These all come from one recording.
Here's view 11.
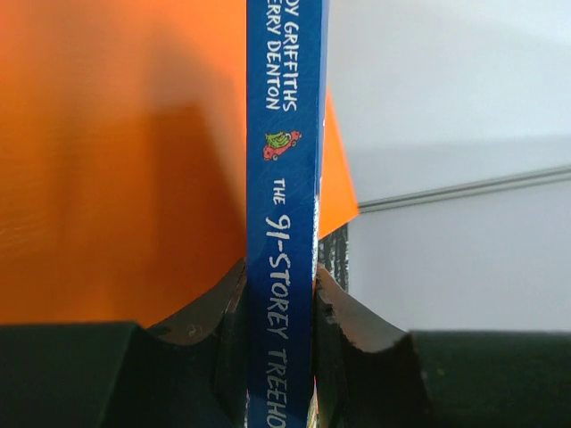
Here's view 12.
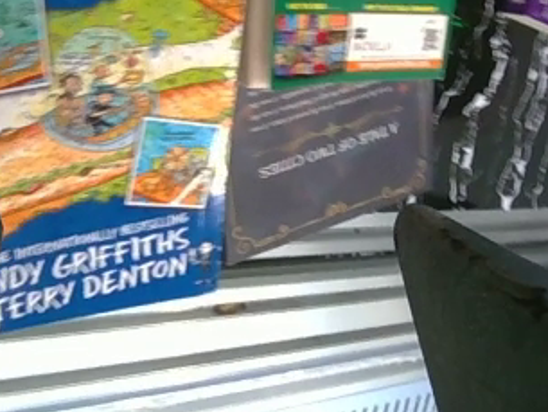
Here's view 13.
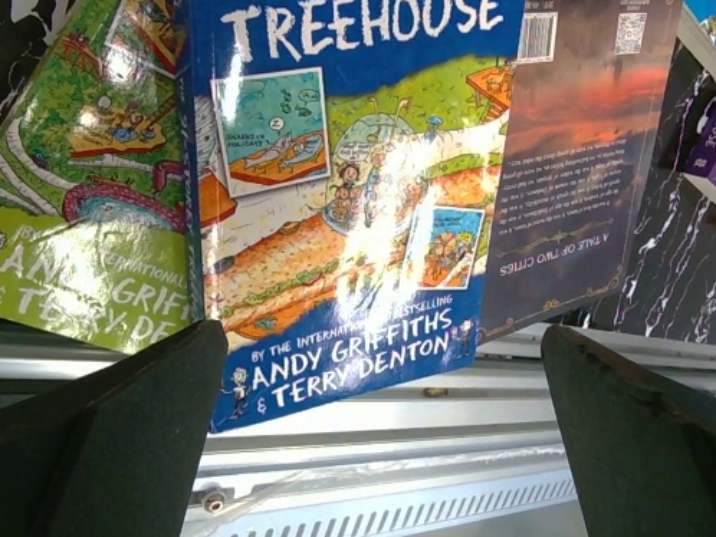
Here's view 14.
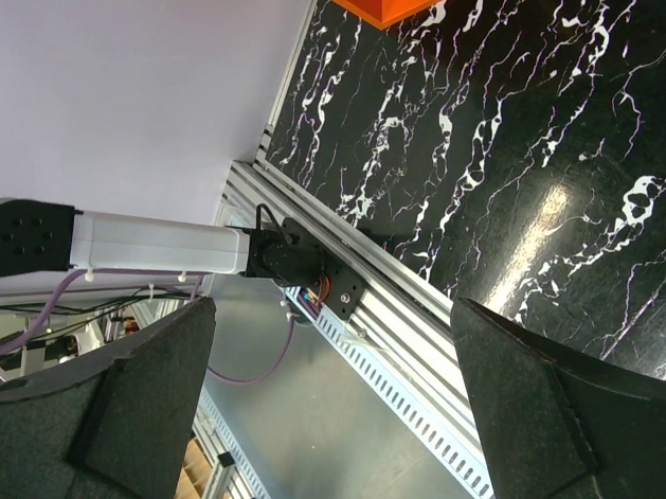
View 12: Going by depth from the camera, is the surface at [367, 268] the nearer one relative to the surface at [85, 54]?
no
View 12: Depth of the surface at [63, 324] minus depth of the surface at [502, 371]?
about 24.5 centimeters
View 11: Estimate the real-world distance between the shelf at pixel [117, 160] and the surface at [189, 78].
about 8.1 centimeters
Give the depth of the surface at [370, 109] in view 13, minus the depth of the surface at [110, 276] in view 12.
-9.2 centimeters
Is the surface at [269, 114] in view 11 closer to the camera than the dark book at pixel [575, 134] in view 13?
yes
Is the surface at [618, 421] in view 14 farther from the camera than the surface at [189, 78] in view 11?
no
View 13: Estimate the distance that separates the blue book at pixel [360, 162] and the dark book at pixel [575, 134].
about 16.0 centimeters
